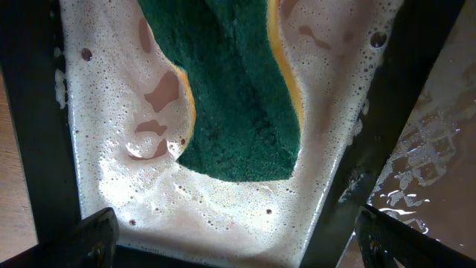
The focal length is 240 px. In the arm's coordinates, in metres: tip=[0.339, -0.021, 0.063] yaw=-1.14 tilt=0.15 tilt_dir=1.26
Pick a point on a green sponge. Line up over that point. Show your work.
Green sponge: at (238, 88)
Where the gripper would land: (244, 174)
Gap right in the picture: about -0.004 m
Gap up in the picture: about 0.046 m
Picture right, in the arm's axes = (cos(yaw), sin(yaw)) = (cos(-1.14), sin(-1.14)) = (0.418, -0.909)
Picture up, in the arm's axes = (-sin(yaw), cos(yaw)) = (0.909, 0.418)
Move = gap right * picture right + gap up * picture up = -0.004 * (0.418, -0.909) + 0.046 * (0.909, 0.418) = (0.040, 0.023) m
Goal = tip + move = (0.339, -0.021) + (0.040, 0.023) = (0.379, 0.002) m
Length of the move = sqrt(0.040^2 + 0.023^2) = 0.046 m
Lined up before the move (within 0.02 m)? 0.046 >= 0.02, so no
